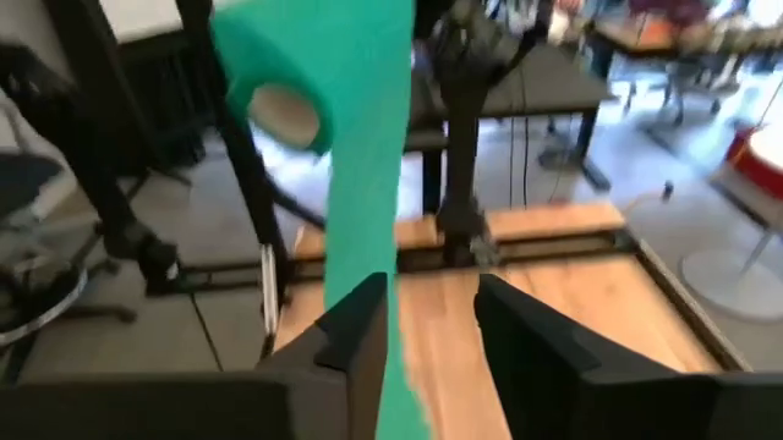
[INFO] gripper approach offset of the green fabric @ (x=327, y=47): 3.4cm
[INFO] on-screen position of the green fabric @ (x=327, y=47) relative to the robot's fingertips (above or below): above
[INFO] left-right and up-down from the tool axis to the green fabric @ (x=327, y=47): 3.2cm to the left; 6.3cm up
